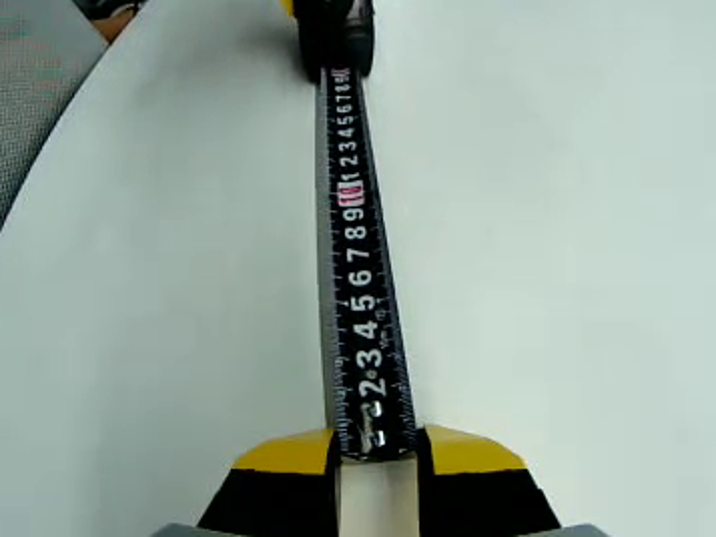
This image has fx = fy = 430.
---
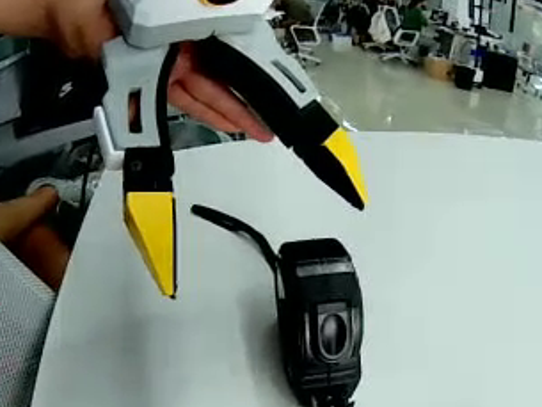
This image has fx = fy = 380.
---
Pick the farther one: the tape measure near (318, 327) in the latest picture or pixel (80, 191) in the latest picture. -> Pixel (80, 191) in the latest picture.
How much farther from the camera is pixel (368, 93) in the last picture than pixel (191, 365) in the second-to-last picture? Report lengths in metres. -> 3.414 metres.
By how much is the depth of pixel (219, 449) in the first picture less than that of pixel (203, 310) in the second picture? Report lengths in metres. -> 0.154 metres.
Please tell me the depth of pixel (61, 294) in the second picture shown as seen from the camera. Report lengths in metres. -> 0.307 metres.
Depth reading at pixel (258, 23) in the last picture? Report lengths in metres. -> 0.200 metres.
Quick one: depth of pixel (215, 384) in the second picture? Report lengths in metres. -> 0.227 metres.
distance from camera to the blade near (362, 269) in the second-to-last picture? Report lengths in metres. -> 0.152 metres.
